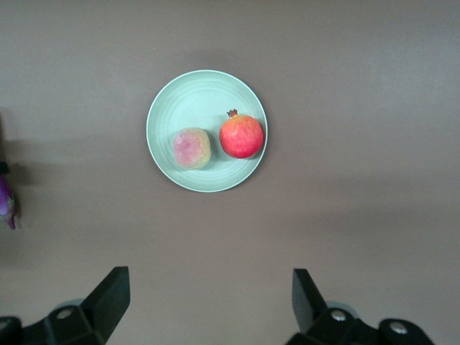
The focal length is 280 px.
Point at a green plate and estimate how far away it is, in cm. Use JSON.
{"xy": [197, 100], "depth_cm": 52.6}
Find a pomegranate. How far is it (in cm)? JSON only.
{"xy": [240, 133], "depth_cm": 46.6}
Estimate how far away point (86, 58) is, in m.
0.527
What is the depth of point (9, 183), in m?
0.575
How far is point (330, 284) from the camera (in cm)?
58.1
